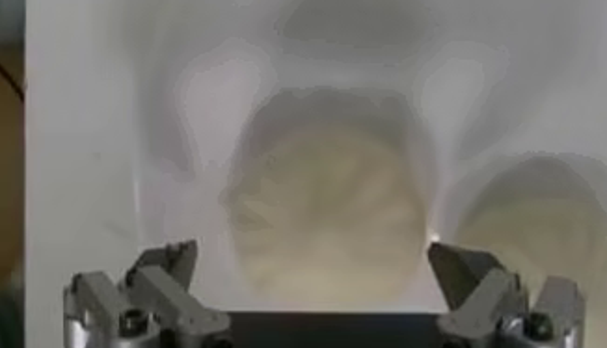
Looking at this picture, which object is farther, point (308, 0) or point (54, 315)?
point (54, 315)

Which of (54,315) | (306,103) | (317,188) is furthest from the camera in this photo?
(54,315)

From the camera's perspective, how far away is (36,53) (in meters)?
0.271

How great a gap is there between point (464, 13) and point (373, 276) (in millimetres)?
116

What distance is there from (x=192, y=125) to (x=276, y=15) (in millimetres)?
58

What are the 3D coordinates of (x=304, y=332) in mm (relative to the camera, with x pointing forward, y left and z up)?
(161, 0, -40)

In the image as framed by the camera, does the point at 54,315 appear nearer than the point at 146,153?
No

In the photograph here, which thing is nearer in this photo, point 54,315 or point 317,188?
point 317,188

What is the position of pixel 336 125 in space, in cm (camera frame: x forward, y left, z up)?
(26.4, -1.4, 2.1)

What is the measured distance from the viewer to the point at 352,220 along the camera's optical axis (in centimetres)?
24.1

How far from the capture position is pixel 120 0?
0.266 m

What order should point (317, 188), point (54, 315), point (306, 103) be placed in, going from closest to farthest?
point (317, 188), point (306, 103), point (54, 315)

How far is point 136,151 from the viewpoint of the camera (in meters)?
0.250

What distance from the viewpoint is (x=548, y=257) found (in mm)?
252

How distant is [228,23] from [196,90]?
3.1 cm

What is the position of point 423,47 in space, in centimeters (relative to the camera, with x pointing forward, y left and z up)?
(25.9, -5.2, 5.5)

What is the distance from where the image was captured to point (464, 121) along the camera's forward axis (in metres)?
0.265

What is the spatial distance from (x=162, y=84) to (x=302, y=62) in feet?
0.196

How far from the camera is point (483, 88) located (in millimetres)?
262

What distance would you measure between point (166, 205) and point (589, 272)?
0.173 meters

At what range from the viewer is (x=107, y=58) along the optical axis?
0.270 meters

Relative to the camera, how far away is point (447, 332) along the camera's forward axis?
15.7 centimetres

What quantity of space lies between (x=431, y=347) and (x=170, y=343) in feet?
0.212
